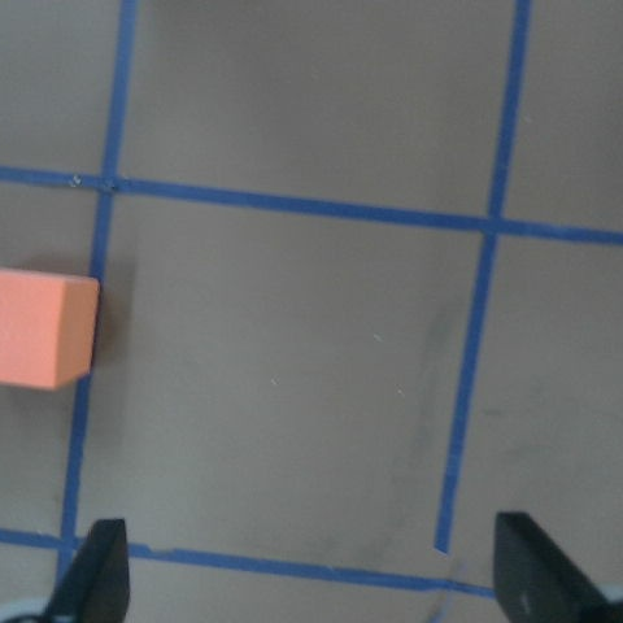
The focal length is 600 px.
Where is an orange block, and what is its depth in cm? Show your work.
Pixel: (24, 323)
Endpoints: (16, 384), (28, 271)
Apparent span = sqrt((28 - 16)**2 + (384 - 271)**2) = 114 px
True span ~ 6.2 cm
Depth = focal length * true span / apparent span = 600 * 6.2 / 114 = 32.6 cm
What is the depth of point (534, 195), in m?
0.377
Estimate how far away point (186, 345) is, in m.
0.389
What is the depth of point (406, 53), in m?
0.373
